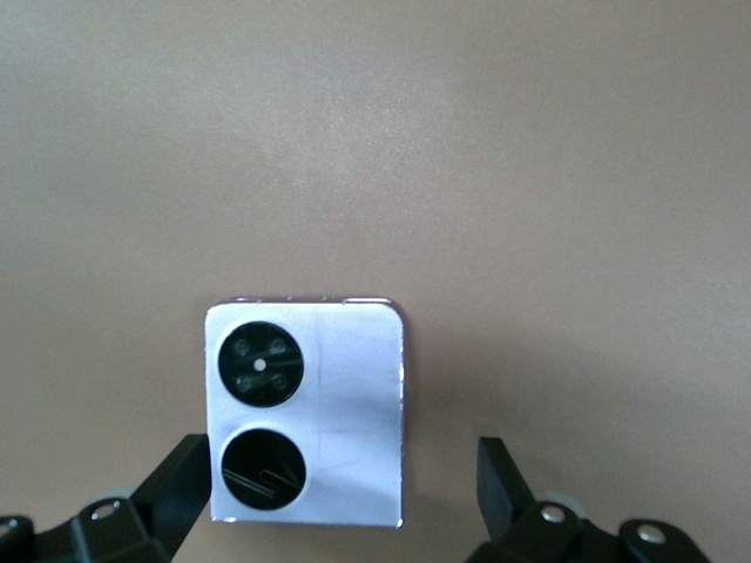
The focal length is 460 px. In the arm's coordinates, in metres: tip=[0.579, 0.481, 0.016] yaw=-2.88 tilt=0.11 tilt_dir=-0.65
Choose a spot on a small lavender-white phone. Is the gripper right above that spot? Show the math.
Small lavender-white phone: at (309, 405)
Spot straight below the gripper: (350, 443)
Offset right in the image ≈ -0.015 m
Offset up in the image ≈ 0.014 m
Image right, in the arm's axes = (cos(yaw), sin(yaw)) = (cos(-2.88), sin(-2.88)) = (-0.966, -0.259)
Image up, in the arm's axes = (-sin(yaw), cos(yaw)) = (0.259, -0.966)
Move = offset right × image right + offset up × image up = -0.015 × (-0.966, -0.259) + 0.014 × (0.259, -0.966) = (0.018, -0.010) m
New position = tip + move = (0.579, 0.481) + (0.018, -0.010) = (0.597, 0.471) m
Distance to move = √(0.018² + (-0.010)²) = 0.021 m
Lined up (within 0.02 m)? 0.021 ≥ 0.02, so no
